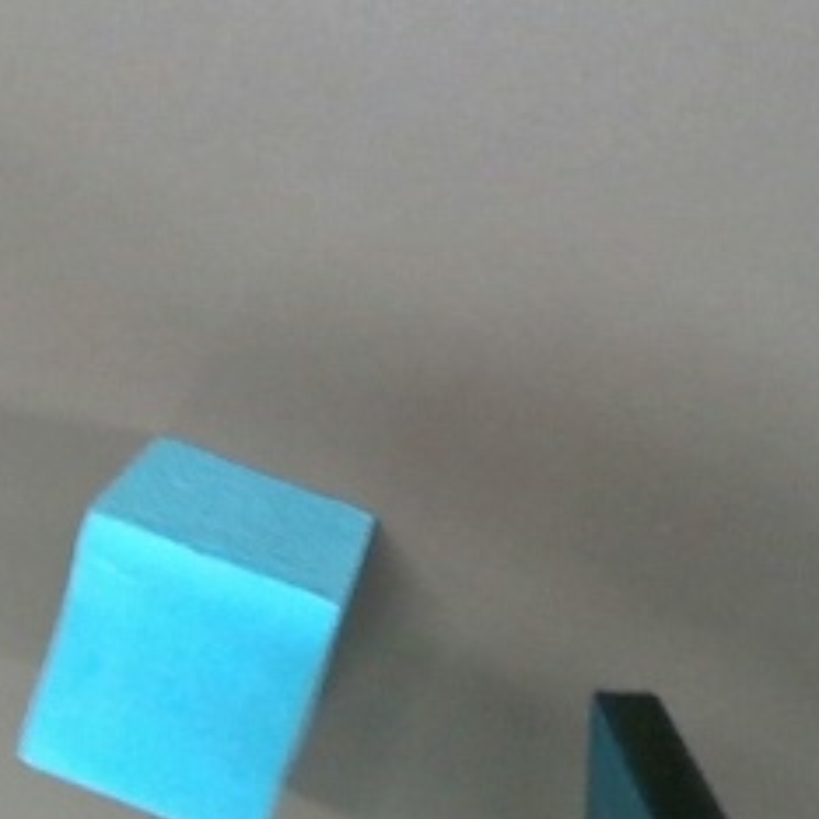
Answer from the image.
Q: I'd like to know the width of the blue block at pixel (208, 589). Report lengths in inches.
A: Approx. 2.3in.
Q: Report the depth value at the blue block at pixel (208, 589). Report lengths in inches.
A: Approx. 11.5in.
